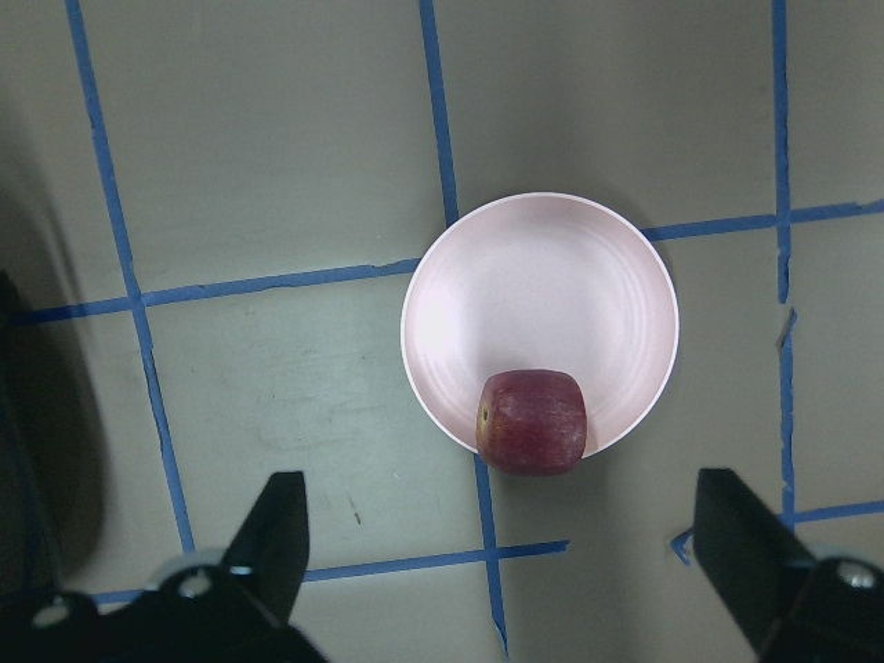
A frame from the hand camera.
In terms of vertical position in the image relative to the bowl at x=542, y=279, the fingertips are further down.
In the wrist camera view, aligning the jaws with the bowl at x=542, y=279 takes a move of 4.6 centimeters right and 0.9 centimeters up.
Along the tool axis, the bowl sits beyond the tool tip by 32.1 centimeters.
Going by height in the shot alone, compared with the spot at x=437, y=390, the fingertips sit lower.
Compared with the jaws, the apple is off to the right.
